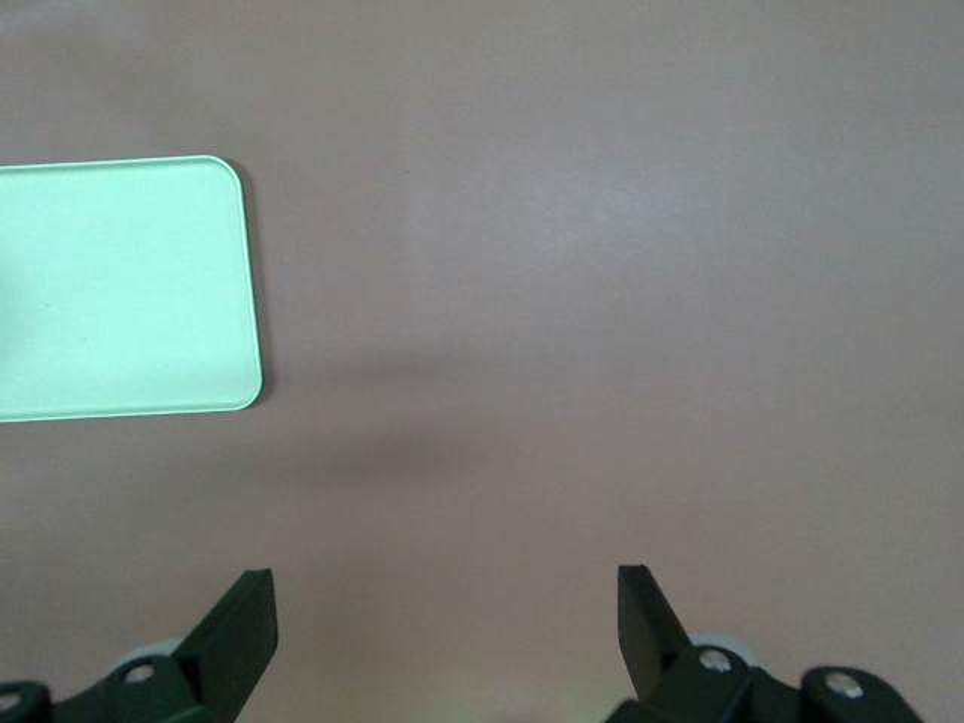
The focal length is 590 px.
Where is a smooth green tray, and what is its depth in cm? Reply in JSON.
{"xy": [128, 300], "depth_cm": 61.6}
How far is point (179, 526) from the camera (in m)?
0.655
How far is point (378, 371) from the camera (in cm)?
62.8
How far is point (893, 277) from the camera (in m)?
0.607
